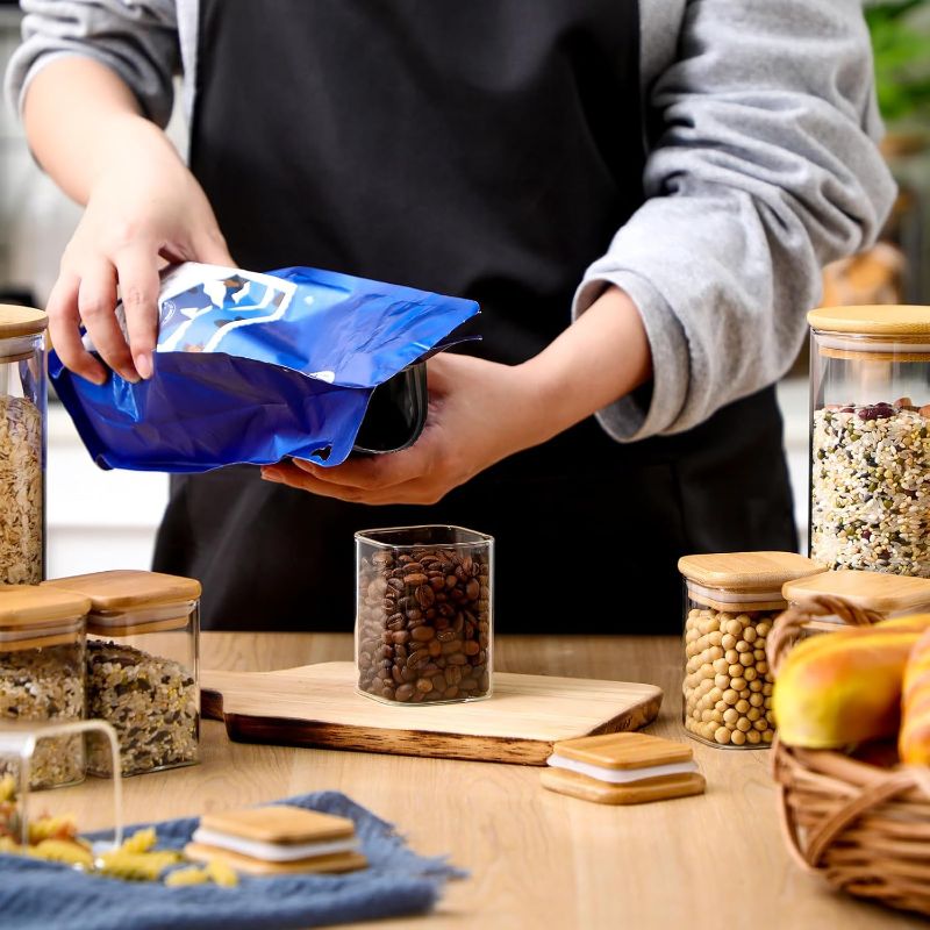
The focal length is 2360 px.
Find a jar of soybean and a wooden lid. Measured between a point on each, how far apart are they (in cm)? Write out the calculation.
Jar of soybean: at (734, 643), depth ≈ 117.1 cm
Wooden lid: at (128, 588), depth ≈ 115.1 cm
Gap in the image plane ≈ 29.9 cm
Depth gap = 117.1 - 115.1 = 2.0 cm
Distance = √(gap in the image plane² + depth gap²) = √(29.9² + 2.0²) = 30.0 cm
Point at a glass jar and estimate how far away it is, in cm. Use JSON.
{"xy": [141, 667], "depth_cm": 114.4}
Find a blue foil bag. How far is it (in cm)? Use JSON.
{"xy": [258, 367], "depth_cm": 113.5}
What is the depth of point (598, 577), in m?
1.507
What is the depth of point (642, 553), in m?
1.516
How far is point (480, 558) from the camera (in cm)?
122.0
